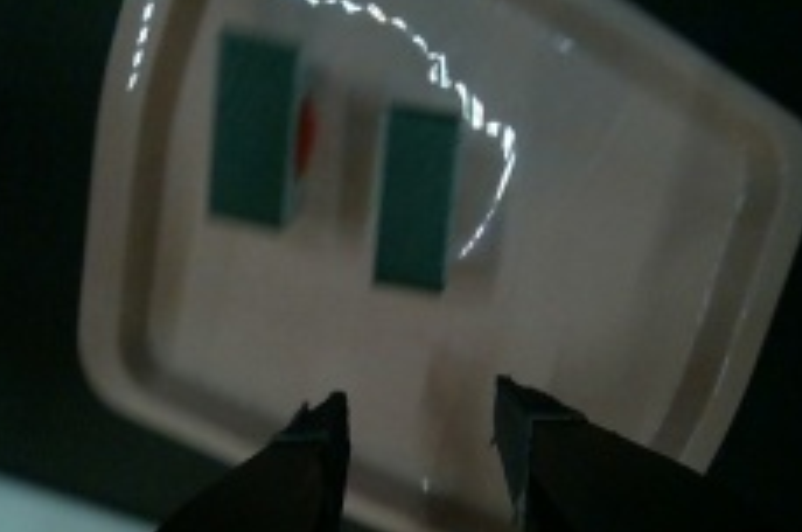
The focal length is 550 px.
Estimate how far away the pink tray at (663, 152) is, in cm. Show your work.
Real size ≈ 24.7 cm
Opposite edges: (101, 92), (758, 346)
Apparent size = sqrt((758 - 101)^2 + (346 - 92)^2) = 704 px
Distance = focal length * real size / apparent size = 550 * 24.7 / 704 = 19.3 cm
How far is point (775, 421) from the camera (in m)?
0.217
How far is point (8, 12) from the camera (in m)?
0.176
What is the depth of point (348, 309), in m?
0.201
